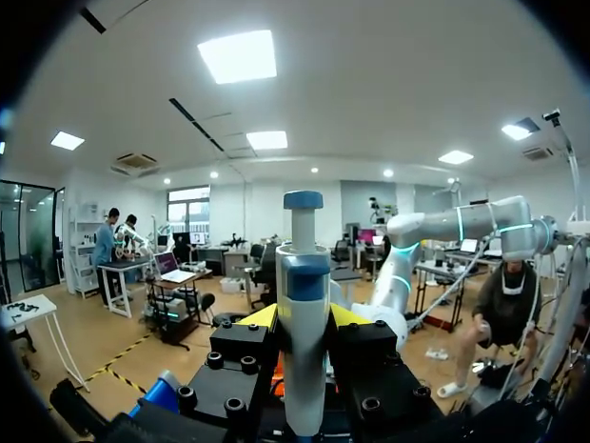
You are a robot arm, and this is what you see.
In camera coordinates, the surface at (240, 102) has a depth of 1.95 metres.
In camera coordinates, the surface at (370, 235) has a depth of 5.25 metres.
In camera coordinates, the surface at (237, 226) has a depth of 5.29 metres.
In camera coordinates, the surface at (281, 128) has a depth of 2.71 metres.
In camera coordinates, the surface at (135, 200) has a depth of 4.11 metres.
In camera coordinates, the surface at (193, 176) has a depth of 4.39 metres.
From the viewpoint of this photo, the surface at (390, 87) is 1.60 metres away.
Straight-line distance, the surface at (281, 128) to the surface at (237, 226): 3.26 metres.
